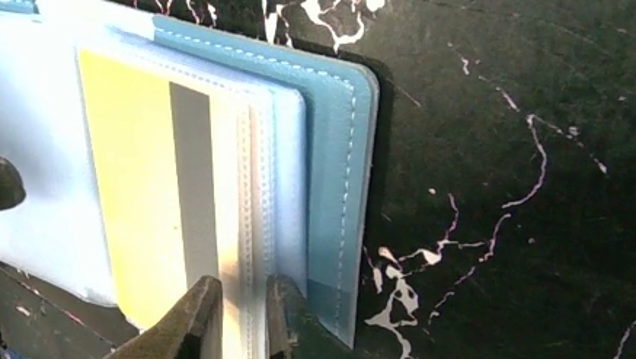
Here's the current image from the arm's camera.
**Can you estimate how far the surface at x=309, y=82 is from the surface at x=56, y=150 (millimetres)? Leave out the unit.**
90

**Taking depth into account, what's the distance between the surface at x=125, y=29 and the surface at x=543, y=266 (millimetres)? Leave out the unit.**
106

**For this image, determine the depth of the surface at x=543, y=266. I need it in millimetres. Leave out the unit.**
115

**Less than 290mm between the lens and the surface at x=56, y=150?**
Yes

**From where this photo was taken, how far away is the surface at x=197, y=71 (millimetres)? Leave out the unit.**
133

